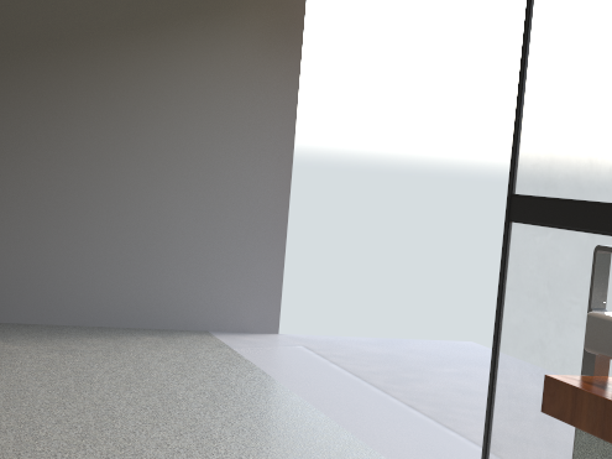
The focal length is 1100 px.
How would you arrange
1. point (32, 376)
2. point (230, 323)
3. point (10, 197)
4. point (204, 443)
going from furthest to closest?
1. point (230, 323)
2. point (10, 197)
3. point (32, 376)
4. point (204, 443)

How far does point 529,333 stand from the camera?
6051mm

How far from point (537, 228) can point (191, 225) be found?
7.40ft

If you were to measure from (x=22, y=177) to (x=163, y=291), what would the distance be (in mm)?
1167

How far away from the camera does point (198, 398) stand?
16.8 ft

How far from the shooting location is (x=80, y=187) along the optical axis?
6864 mm

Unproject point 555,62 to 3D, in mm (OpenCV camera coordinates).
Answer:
(1357, -911, 6154)

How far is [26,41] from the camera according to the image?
669cm

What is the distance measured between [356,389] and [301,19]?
8.85 feet

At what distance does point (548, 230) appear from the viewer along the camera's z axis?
19.6ft

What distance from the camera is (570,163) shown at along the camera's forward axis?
5.88m

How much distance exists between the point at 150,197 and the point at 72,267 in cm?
67

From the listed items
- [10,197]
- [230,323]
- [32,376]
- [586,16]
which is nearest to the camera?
[32,376]

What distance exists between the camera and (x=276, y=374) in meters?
5.92

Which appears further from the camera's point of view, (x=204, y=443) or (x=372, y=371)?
(x=372, y=371)

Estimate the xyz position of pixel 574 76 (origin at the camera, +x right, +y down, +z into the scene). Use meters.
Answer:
(1.41, -0.81, 5.96)

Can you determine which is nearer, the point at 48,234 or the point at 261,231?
the point at 48,234

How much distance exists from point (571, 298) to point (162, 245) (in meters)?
2.64

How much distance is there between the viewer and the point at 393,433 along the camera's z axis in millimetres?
4799

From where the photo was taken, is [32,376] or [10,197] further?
[10,197]

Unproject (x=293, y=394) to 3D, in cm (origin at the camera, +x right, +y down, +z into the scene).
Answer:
(-6, 81, 543)

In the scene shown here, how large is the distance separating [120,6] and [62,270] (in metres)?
1.70

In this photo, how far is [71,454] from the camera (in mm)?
3961
